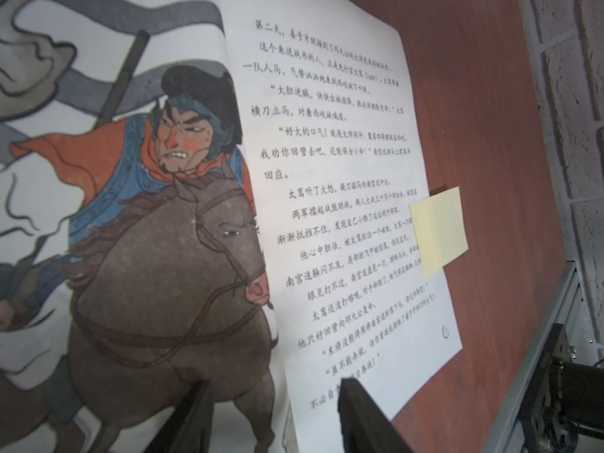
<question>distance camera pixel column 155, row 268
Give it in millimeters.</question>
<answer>I'd estimate 85 millimeters.</answer>
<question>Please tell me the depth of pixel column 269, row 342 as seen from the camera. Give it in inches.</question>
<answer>Roughly 4.3 inches.</answer>
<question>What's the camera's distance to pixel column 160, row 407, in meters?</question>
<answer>Somewhere near 0.082 meters.</answer>
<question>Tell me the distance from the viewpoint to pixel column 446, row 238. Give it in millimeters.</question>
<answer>Close to 221 millimeters.</answer>
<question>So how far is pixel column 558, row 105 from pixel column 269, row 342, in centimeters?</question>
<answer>About 63.0 centimeters, straight-line.</answer>
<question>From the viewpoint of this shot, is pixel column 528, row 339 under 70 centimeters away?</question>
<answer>yes</answer>
